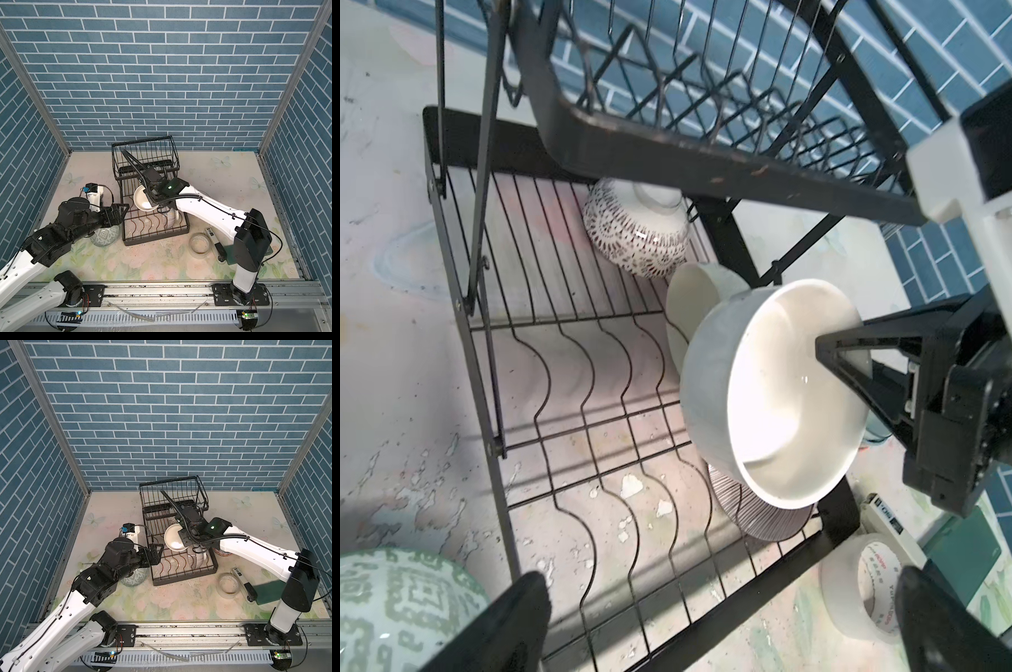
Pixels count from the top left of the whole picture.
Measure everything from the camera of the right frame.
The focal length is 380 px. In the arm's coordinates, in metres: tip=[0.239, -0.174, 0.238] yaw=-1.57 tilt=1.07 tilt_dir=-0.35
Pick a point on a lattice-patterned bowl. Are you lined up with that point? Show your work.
Lattice-patterned bowl: pixel (638, 232)
Where the gripper would land if lowered straight down: (535, 591)
Error right in the picture ≈ 0.019 m
Error up in the picture ≈ 0.273 m
Picture right, in the arm's axes = (cos(yaw), sin(yaw)) = (cos(-1.57), sin(-1.57)) = (0.001, -1.000)
Picture up, in the arm's axes = (-sin(yaw), cos(yaw)) = (1.000, 0.001)
Move = error right · picture right + error up · picture up = 0.019 · (0.001, -1.000) + 0.273 · (1.000, 0.001) = (0.273, -0.019) m
New position = tip + move = (0.239, -0.174) + (0.273, -0.019) = (0.512, -0.193) m
Distance to move = √(0.273² + (-0.019)²) = 0.274 m
Lined up (within 0.02 m)? 0.274 ≥ 0.02, so no
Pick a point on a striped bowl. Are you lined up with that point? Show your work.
Striped bowl: pixel (753, 511)
Where the gripper would land if lowered straight down: (535, 591)
Error right in the picture ≈ 0.169 m
Error up in the picture ≈ 0.058 m
Picture right, in the arm's axes = (cos(yaw), sin(yaw)) = (cos(-1.57), sin(-1.57)) = (0.001, -1.000)
Picture up, in the arm's axes = (-sin(yaw), cos(yaw)) = (1.000, 0.001)
Move = error right · picture right + error up · picture up = 0.169 · (0.001, -1.000) + 0.058 · (1.000, 0.001) = (0.058, -0.169) m
New position = tip + move = (0.239, -0.174) + (0.058, -0.169) = (0.297, -0.343) m
Distance to move = √(0.058² + (-0.169)²) = 0.179 m
Lined up (within 0.02 m)? 0.179 ≥ 0.02, so no
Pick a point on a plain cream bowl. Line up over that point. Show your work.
Plain cream bowl: pixel (776, 395)
Where the gripper would land if lowered straight down: (535, 591)
Error right in the picture ≈ 0.091 m
Error up in the picture ≈ 0.098 m
Picture right, in the arm's axes = (cos(yaw), sin(yaw)) = (cos(-1.57), sin(-1.57)) = (0.001, -1.000)
Picture up, in the arm's axes = (-sin(yaw), cos(yaw)) = (1.000, 0.001)
Move = error right · picture right + error up · picture up = 0.091 · (0.001, -1.000) + 0.098 · (1.000, 0.001) = (0.098, -0.091) m
New position = tip + move = (0.239, -0.174) + (0.098, -0.091) = (0.337, -0.265) m
Distance to move = √(0.098² + (-0.091)²) = 0.134 m
Lined up before moving (within 0.02 m)? 0.134 ≥ 0.02, so no
